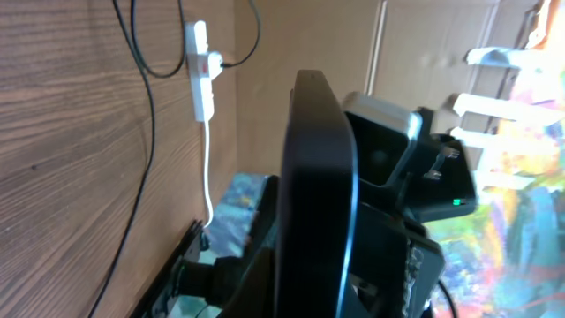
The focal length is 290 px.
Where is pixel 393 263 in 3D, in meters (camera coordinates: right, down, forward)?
(0.067, 0.063, 0.174)

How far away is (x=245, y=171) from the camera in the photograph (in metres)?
1.110

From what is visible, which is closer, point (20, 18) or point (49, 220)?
point (20, 18)

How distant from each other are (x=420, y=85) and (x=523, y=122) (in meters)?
0.364

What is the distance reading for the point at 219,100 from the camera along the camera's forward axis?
2.651 ft

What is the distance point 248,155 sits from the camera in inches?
42.51

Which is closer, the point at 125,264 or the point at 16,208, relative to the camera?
the point at 16,208

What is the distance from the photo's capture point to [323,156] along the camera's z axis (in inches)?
2.05

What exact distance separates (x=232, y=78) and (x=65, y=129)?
65.9 centimetres

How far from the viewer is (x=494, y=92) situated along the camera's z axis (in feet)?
2.931

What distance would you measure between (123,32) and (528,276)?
5.256ft

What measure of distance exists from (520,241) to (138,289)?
1.330m

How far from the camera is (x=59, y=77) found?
294 mm

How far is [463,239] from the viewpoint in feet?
3.686

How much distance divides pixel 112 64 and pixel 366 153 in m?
0.360

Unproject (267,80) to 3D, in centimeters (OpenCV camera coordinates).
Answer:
(-5.4, -26.4, 96.0)

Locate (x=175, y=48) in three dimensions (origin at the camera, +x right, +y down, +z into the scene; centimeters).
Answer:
(-20.1, -20.8, 53.3)

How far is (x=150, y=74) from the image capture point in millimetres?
458

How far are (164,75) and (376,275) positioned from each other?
18.51 inches

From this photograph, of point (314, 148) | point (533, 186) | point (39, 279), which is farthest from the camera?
point (533, 186)

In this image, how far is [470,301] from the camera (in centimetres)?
126.0

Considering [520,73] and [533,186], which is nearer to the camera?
[520,73]

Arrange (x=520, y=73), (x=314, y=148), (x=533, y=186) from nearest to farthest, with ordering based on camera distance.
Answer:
(x=314, y=148) → (x=520, y=73) → (x=533, y=186)
